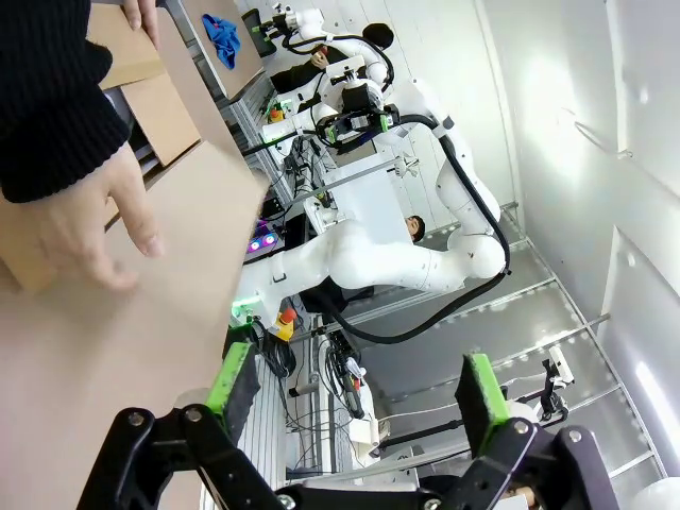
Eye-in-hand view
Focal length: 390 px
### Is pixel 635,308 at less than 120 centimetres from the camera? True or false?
false

